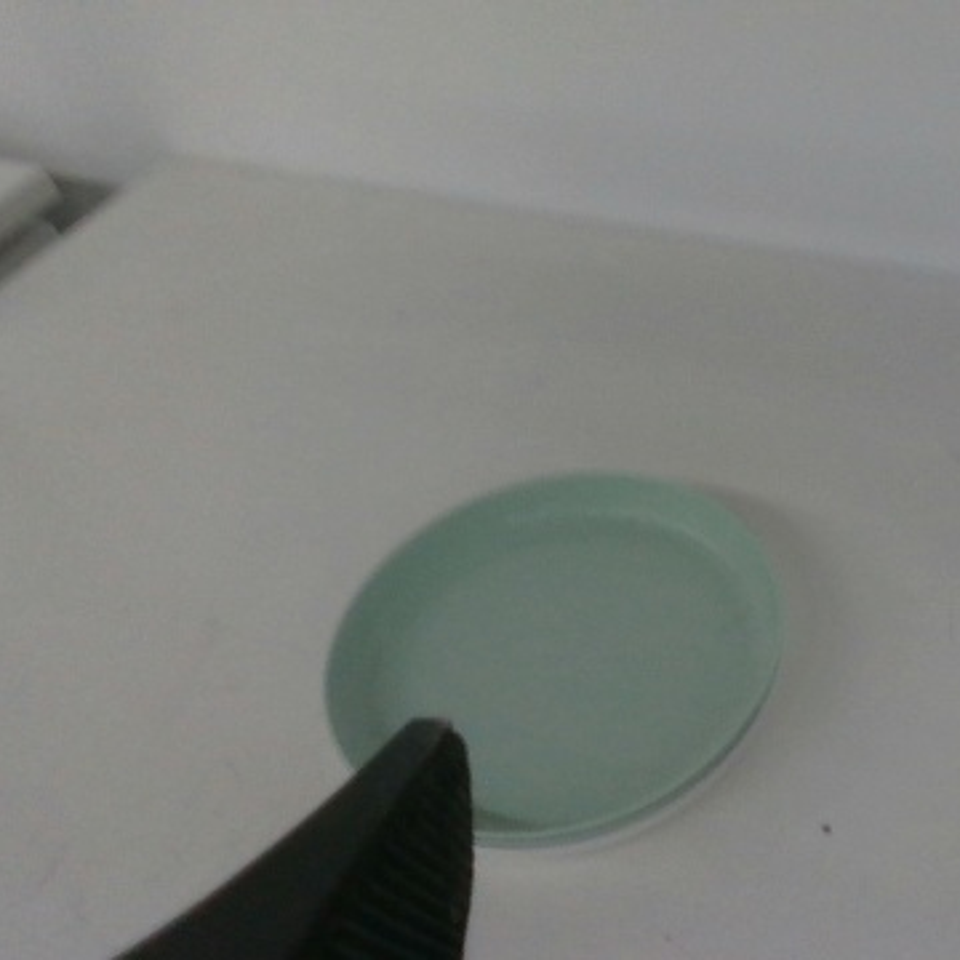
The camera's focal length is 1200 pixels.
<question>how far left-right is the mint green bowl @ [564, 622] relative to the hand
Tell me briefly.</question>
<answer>Looks like 5.0cm to the left.</answer>
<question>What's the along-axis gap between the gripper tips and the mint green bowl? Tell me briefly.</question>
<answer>36.1cm along the approach axis.</answer>
